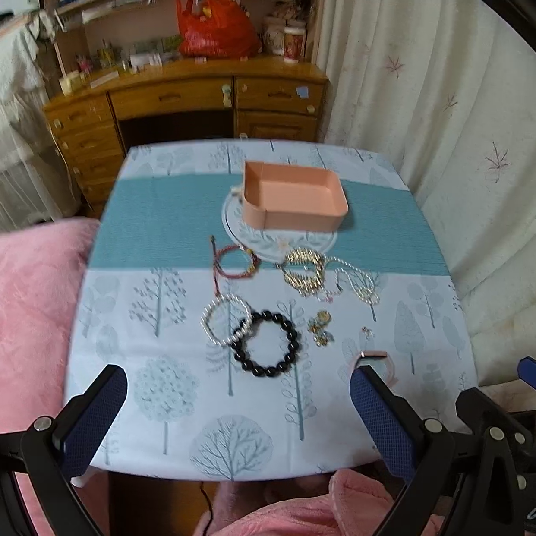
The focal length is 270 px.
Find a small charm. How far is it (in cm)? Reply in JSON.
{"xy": [320, 329], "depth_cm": 35.1}
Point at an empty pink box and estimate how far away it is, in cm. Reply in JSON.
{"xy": [292, 200], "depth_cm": 46.1}
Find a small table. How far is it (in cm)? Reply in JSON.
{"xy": [168, 414], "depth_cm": 30.2}
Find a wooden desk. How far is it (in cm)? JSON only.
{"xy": [190, 103], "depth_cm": 82.3}
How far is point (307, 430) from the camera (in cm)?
29.1
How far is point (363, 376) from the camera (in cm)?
9.8
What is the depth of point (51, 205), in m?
1.093
